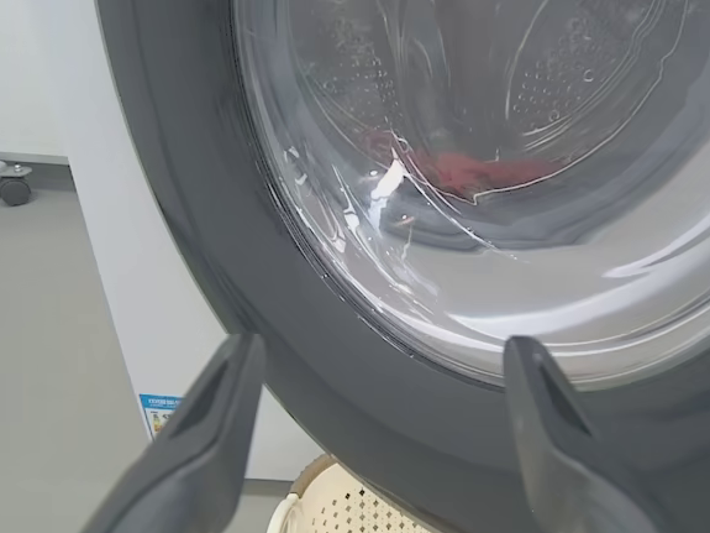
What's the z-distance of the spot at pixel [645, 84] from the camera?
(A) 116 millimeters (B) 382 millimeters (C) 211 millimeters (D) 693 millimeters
B

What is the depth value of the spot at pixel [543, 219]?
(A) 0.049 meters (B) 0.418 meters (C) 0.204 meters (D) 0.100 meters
B

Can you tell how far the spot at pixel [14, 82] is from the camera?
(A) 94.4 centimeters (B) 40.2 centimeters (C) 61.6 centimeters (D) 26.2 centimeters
A

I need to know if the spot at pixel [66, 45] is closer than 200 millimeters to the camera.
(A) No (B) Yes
A

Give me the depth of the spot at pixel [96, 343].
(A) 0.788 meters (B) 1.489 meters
A

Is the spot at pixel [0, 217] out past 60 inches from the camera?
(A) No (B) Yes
A

